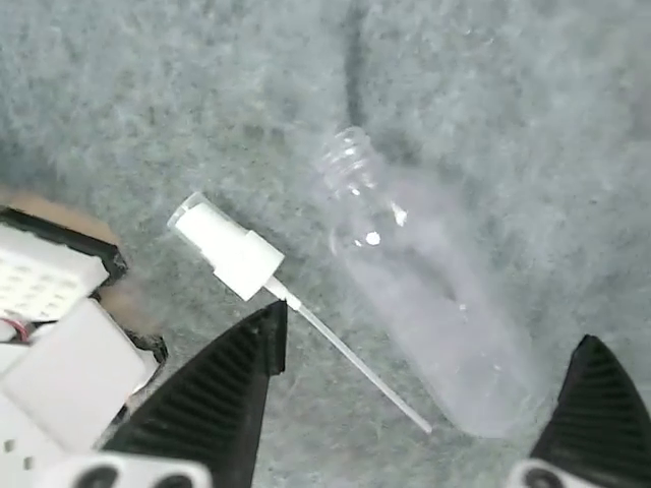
Operator: Taking 80 mm as the threshold, is point (97,70) beyond it from the camera? Yes or no?
Robot: Yes.
Operator: Could you estimate how far point (97,240) is from the camera, in mm?
Robot: The camera is 200 mm from point (97,240).
Operator: Measure point (532,175) to point (237,352), straight line. Measure in mm.
Robot: The distance is about 113 mm.
